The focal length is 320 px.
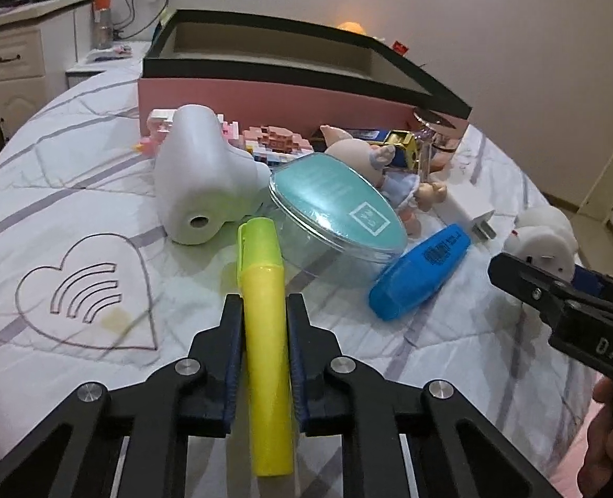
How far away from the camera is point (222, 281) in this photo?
136 mm

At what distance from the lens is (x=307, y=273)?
0.500 ft

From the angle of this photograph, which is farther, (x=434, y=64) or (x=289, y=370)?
(x=434, y=64)

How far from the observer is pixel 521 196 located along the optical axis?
0.287 metres

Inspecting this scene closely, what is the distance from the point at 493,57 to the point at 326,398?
1899mm

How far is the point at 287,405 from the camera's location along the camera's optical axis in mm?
92

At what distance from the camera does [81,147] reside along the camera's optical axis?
0.549 feet

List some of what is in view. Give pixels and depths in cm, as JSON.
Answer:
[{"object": "bed", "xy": [7, 201], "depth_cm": 12.2}, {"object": "yellow highlighter", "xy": [266, 322], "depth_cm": 10.3}]

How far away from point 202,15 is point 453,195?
0.352 meters

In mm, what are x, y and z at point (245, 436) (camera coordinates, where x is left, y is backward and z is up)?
(19, -97, -66)

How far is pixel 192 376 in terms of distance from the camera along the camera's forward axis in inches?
2.75

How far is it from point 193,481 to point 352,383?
6.5cm

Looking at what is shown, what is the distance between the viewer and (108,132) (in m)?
0.185

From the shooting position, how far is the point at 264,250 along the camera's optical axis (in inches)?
4.77

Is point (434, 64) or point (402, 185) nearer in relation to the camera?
point (402, 185)

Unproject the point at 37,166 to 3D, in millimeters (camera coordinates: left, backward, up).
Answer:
(167, -145, 49)

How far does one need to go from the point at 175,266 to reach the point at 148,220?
0.107 feet

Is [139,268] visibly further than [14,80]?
No
